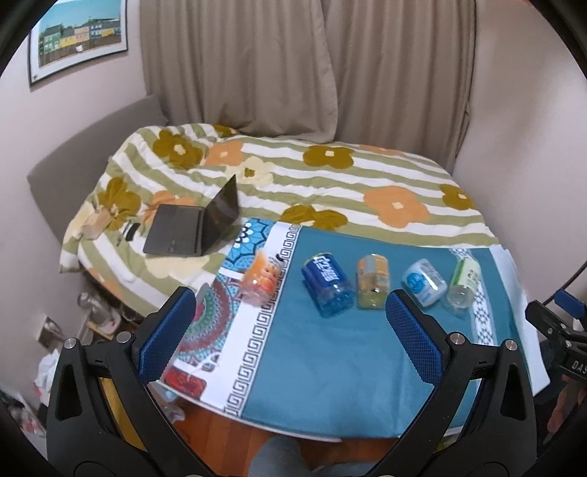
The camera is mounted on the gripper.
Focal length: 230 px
Which way should a virtual pan shift the view, left or right, so that the open laptop drifts toward the centre?
Answer:
left
If the camera image is displayed rotated a half-turn, which side, right or left, would the open laptop be on relative to the pale green cup located at (463,280)?
Answer:
right
If the image were rotated 90 degrees clockwise, would the yellow cup located at (372,280) be above or below the pale green cup located at (463,280)?
Answer:
above
Of the orange cup located at (261,280) and the yellow cup located at (372,280), how many sit further right in the photo than the yellow cup located at (372,280): one or none?
Answer:
none
